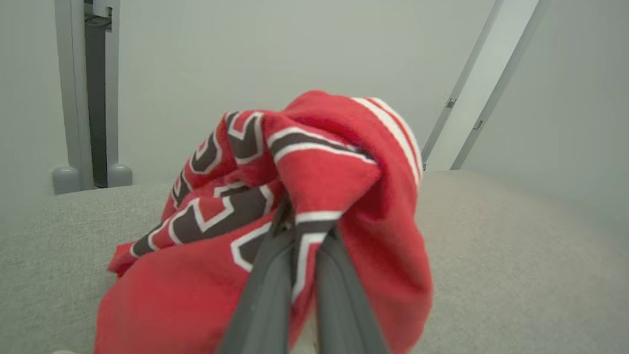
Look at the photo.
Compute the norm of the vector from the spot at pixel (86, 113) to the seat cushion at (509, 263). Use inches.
25.1 inches
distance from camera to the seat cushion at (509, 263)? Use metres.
0.307 metres
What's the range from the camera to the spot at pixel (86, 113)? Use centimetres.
42.3 centimetres
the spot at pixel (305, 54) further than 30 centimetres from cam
yep
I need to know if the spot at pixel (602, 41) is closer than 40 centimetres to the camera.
nope
